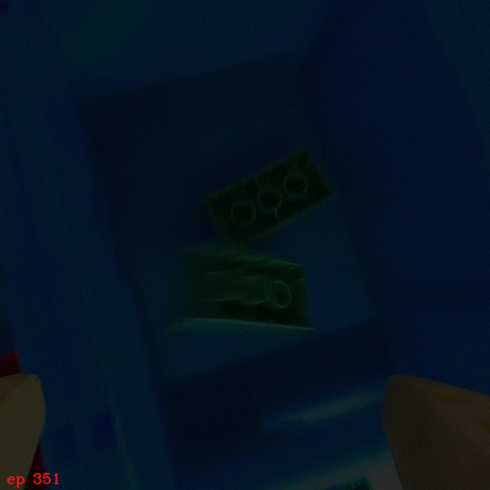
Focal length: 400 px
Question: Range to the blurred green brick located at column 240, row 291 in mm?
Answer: 181 mm

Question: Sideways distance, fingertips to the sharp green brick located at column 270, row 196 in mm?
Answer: right by 30 mm

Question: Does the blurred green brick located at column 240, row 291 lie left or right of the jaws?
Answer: right

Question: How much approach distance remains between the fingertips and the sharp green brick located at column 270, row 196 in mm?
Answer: 132 mm

